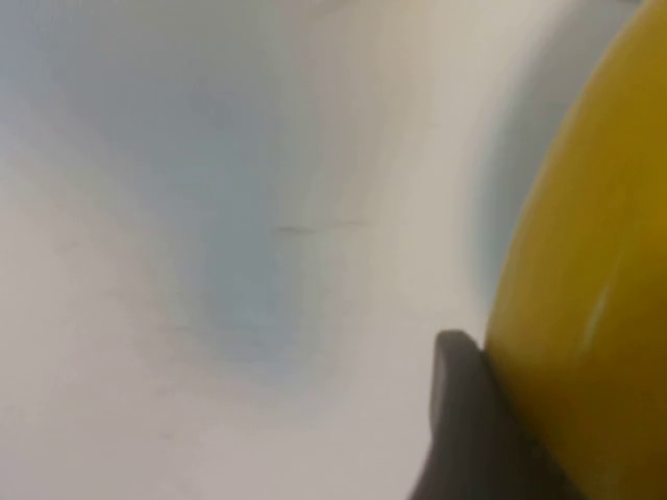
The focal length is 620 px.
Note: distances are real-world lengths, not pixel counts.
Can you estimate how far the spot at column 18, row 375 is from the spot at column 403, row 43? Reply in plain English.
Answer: Estimated: 16.9cm.
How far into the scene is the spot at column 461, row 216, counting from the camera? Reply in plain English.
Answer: 19.9cm.
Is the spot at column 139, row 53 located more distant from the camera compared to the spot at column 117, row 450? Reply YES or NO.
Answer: NO
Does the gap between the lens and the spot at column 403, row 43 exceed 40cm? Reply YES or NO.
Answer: NO
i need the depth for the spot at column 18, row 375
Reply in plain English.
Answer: 21.9cm or so.
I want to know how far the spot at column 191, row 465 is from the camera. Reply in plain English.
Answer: Roughly 22.7cm from the viewpoint.
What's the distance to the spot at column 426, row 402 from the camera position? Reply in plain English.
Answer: Estimated at 21.7cm.
